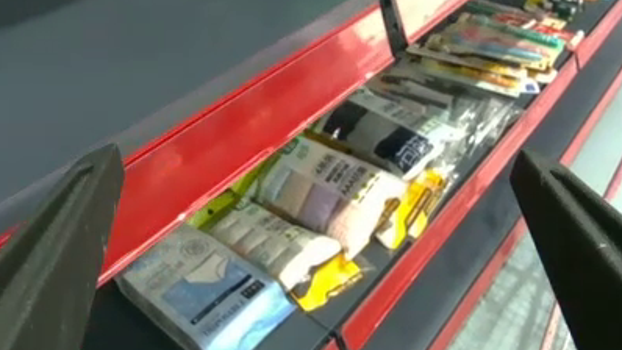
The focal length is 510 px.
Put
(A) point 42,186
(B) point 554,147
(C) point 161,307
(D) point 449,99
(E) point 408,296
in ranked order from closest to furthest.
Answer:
1. (A) point 42,186
2. (C) point 161,307
3. (D) point 449,99
4. (E) point 408,296
5. (B) point 554,147

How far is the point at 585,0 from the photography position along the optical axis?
131.7 cm

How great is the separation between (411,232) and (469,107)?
0.27m

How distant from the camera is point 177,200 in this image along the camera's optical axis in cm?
23.7

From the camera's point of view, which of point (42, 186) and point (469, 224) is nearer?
point (42, 186)

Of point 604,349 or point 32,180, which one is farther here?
point 32,180

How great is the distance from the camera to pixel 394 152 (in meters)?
0.73

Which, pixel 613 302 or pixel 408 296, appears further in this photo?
pixel 408 296

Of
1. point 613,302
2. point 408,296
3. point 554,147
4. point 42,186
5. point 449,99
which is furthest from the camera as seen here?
point 554,147

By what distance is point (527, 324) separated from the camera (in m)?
1.23

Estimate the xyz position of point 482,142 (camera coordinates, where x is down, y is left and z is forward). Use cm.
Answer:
(-5.2, -28.4, 88.3)

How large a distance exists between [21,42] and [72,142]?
0.12m

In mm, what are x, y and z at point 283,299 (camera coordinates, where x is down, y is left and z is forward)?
(153, 34, 627)

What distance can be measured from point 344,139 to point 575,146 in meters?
1.08

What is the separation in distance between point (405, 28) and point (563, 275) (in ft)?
0.89

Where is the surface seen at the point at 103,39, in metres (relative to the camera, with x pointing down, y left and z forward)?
(-0.077, 0.119, 0.290)

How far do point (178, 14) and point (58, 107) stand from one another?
0.347ft

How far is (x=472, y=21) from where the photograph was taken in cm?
119.9

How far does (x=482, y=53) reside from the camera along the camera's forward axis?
1.07 meters

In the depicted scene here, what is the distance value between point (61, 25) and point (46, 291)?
267 mm

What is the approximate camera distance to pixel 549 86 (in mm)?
1047

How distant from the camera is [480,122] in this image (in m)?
0.88

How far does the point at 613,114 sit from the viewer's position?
1893 millimetres
